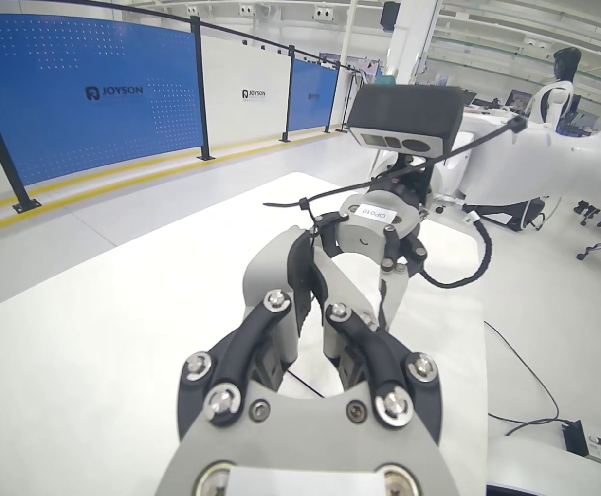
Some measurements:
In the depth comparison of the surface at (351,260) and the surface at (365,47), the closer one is the surface at (351,260).
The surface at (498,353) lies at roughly 1.07 m from the camera.
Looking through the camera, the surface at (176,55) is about 1.76 m away.
